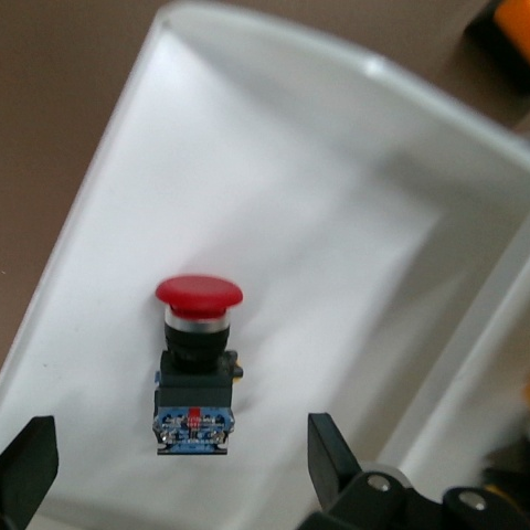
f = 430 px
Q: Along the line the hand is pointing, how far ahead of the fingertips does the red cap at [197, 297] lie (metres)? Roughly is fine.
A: around 0.04 metres
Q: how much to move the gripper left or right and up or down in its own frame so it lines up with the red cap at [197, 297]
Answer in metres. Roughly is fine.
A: 0.01 metres to the right; 0.04 metres up
